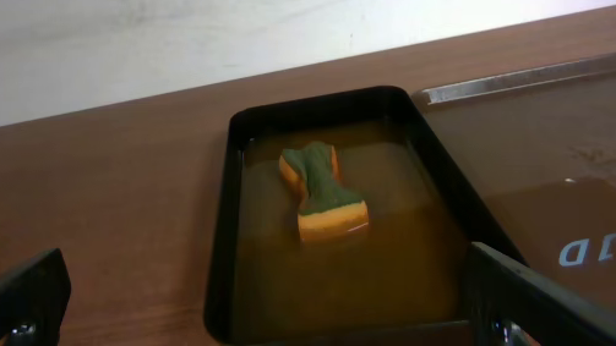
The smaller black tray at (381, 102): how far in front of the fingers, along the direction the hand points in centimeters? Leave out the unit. 32.9
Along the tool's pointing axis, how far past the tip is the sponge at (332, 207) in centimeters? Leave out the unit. 18.1
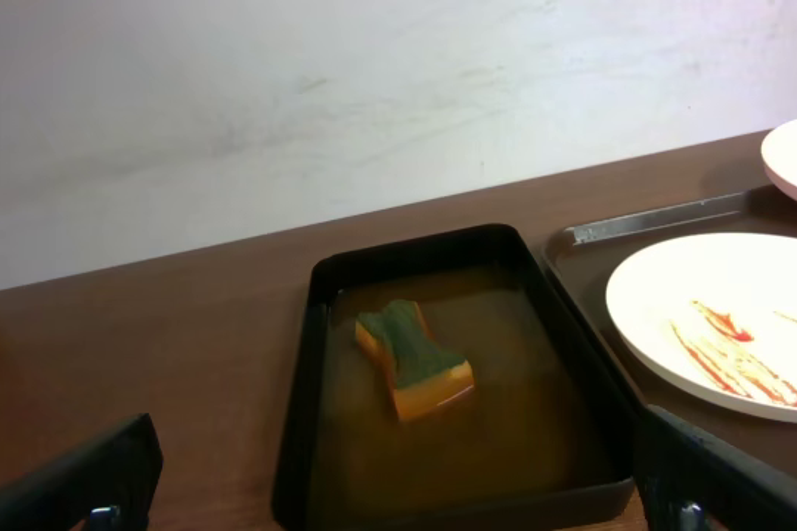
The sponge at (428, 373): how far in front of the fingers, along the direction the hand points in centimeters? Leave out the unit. 18.1
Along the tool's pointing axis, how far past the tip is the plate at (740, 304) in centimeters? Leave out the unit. 22.8
